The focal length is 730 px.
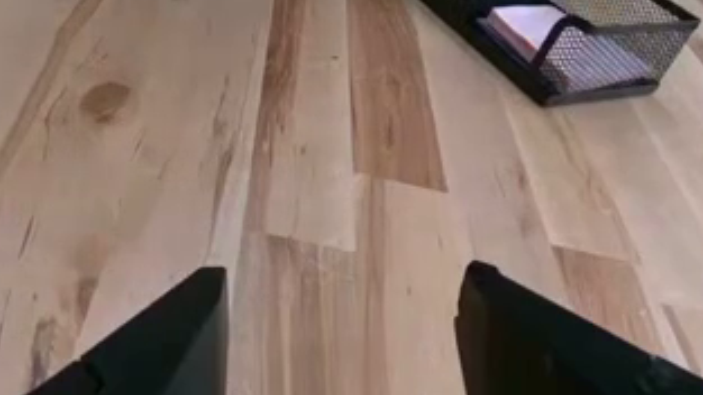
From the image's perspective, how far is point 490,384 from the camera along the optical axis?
0.306 feet

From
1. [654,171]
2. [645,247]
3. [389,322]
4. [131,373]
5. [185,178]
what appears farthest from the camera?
[654,171]

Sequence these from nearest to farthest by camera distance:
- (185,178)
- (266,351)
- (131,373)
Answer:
(131,373)
(266,351)
(185,178)

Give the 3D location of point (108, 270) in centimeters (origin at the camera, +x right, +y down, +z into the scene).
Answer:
(-8.0, 2.4, 23.5)

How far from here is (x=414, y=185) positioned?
0.324 m

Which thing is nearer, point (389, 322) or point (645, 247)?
point (389, 322)

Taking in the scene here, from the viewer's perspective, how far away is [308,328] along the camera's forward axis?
0.245 metres

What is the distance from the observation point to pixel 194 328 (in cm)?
8.1

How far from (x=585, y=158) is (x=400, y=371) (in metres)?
0.194

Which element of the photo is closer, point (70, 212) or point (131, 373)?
point (131, 373)

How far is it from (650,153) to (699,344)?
138 millimetres

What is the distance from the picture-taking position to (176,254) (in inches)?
9.82

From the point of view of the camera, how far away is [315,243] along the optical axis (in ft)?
0.908

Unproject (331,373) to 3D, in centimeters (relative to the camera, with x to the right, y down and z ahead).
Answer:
(-0.7, 5.6, 23.4)

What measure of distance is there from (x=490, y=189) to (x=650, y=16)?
0.201 metres

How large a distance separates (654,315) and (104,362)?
0.281 meters

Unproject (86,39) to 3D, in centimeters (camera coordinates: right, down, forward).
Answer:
(-12.6, -7.5, 33.1)

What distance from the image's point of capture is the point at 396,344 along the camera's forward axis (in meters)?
0.253

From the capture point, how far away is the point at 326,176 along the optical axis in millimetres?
310

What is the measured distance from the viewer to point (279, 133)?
0.321 meters

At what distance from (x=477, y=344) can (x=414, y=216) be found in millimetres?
211

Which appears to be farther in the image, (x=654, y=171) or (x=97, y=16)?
(x=654, y=171)

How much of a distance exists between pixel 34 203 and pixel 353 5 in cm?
25.7
